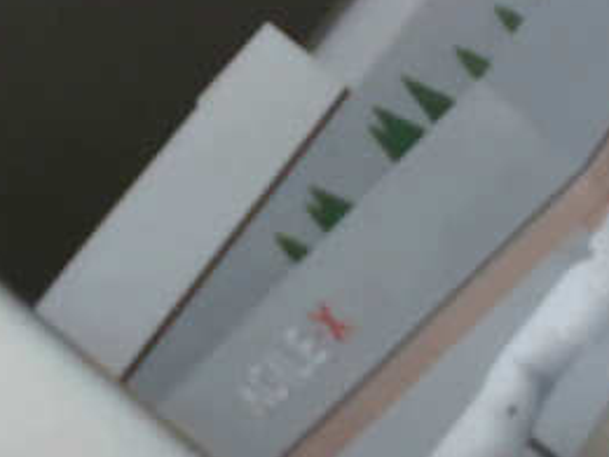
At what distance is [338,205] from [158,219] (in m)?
0.018

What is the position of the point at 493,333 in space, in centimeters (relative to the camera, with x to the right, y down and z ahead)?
(1.9, 1.1, 14.2)

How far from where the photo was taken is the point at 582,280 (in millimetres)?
143

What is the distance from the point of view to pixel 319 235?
0.463 ft

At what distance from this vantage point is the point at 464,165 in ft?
0.475

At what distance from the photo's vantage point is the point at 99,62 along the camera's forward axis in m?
0.141

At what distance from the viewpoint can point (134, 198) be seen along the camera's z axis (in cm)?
13.9

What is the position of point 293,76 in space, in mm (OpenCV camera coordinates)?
(-1, -16, 144)

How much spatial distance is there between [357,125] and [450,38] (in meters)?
0.014

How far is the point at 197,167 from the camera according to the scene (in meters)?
0.140

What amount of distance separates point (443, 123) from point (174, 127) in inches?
1.08

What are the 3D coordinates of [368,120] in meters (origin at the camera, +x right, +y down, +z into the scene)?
(0.007, -0.011, 0.144)

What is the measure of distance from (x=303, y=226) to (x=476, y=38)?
0.089ft

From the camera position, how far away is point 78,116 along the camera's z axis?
13.9 cm

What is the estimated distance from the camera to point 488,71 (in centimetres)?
14.7

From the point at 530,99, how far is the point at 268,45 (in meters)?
0.027

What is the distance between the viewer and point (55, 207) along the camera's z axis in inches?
5.38
